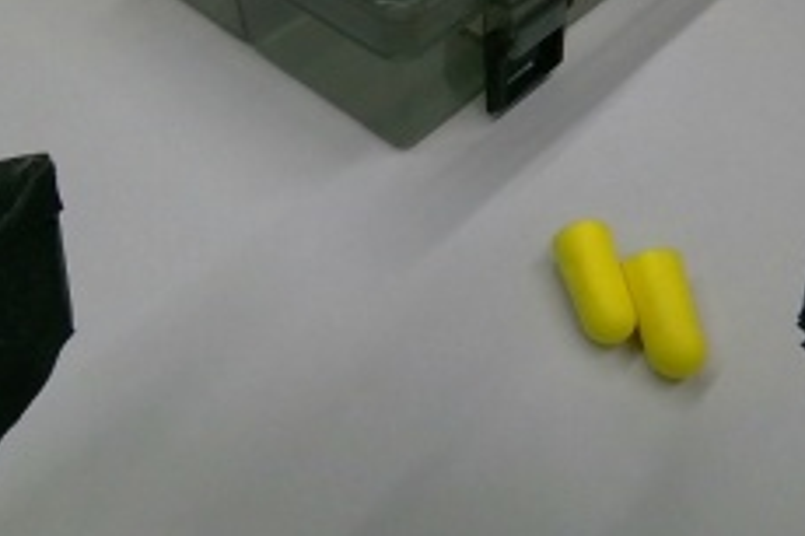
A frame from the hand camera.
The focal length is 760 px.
Prompt: Hey, how wide's the yellow foam earplug at (586, 253)?
Response: ~11 mm

Prompt: What would the yellow foam earplug at (586, 253) measure tip to tip?
Response: ~26 mm

Prompt: distance camera the yellow foam earplug at (586, 253)
Response: ~155 mm

